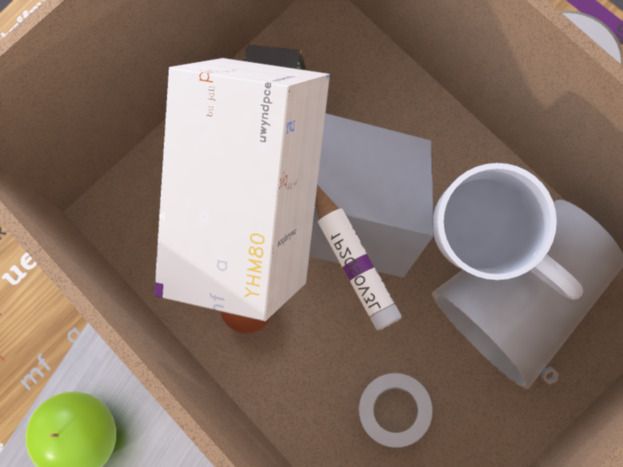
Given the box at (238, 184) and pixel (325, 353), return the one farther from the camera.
pixel (325, 353)
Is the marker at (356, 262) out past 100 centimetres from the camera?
no
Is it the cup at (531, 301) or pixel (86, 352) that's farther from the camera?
pixel (86, 352)
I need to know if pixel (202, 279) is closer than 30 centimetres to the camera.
no
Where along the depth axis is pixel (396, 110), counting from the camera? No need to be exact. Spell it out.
seventy-three centimetres
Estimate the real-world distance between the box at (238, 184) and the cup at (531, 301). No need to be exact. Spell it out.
twenty-two centimetres
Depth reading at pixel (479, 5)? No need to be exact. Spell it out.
fifty-six centimetres
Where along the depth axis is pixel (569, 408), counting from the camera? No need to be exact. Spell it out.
sixty-seven centimetres
